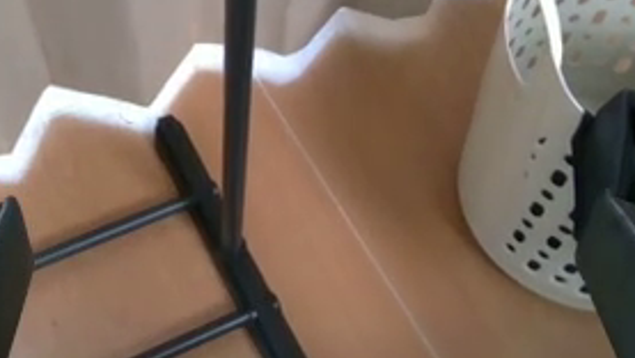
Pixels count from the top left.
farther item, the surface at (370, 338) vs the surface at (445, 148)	The surface at (445, 148).
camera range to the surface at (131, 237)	88.7 centimeters.
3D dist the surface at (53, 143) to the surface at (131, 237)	17.1 centimeters.
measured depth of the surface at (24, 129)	94.5 centimeters.
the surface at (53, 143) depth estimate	94.2 centimeters.
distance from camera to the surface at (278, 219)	92.7 centimeters.
